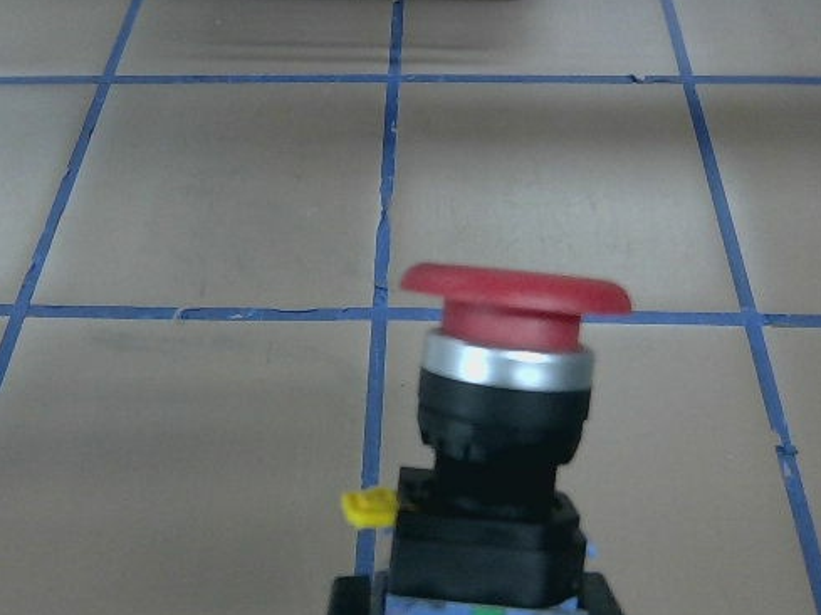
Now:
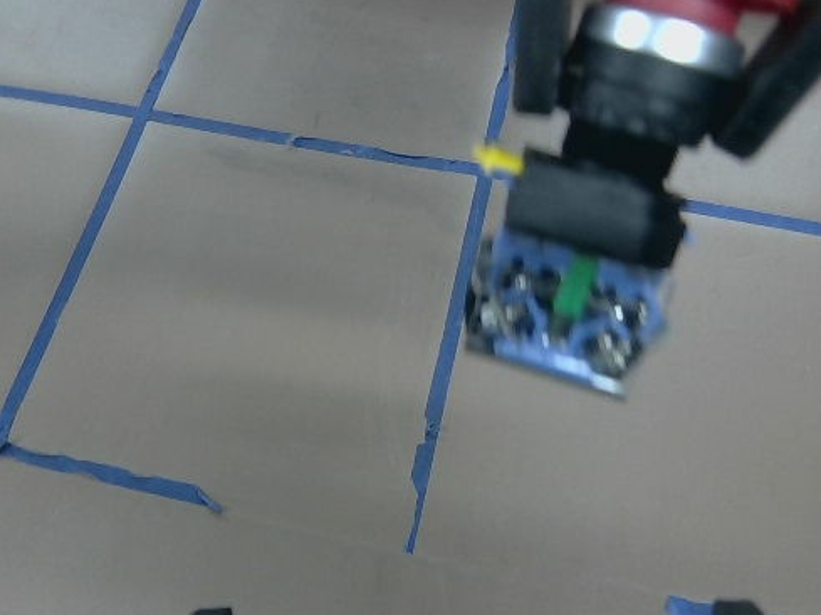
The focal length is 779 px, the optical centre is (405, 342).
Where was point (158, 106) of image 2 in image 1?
[35, 300]
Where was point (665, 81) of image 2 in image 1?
moved
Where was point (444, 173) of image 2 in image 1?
[338, 323]
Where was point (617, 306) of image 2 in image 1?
moved
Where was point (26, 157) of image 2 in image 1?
out of view
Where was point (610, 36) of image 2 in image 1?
moved
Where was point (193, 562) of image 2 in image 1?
out of view
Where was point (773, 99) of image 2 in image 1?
moved
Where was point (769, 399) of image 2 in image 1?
[700, 497]
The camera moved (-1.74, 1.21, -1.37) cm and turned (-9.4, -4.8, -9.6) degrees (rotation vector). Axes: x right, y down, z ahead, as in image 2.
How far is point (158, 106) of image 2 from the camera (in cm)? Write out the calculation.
Same point in image 1: (35, 300)
Lens distortion: small
With the camera's turn undone = (35, 300) rotated by (9.4, 4.8, 9.6) degrees = (125, 118)
Shift in x = 125 - 158 = -33 px
Pixels from centre = 125 - 405 = -280 px
Depth = (focal length × move right - pixels from centre × move ahead) / shift = (779 × (-1.74) - (-280) × (-1.37)) / (-33) = (-1355.46 - 383.6) / (-33) = -1739.06 / (-33) = 52.7 cm
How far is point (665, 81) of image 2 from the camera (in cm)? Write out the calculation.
Same point in image 1: it moved, so can't triangulate
Estimated depth ≈ 20.1 cm
